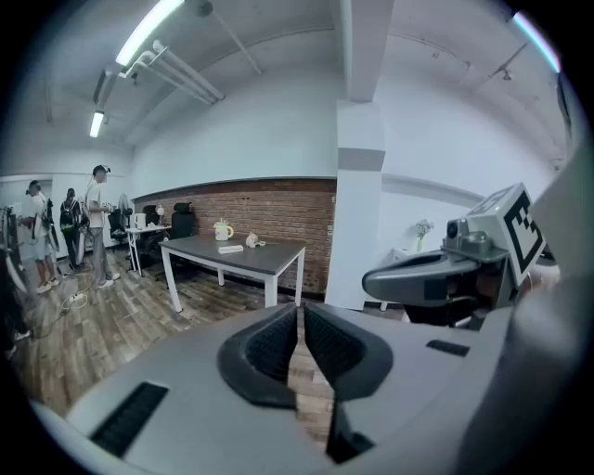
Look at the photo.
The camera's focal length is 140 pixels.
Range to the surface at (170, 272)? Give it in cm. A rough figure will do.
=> 104 centimetres
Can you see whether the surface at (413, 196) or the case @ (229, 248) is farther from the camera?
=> The surface at (413, 196)
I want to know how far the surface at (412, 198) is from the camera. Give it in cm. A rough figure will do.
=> 120 centimetres
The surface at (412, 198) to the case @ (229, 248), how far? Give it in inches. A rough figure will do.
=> 69 inches
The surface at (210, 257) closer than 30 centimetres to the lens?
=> Nope
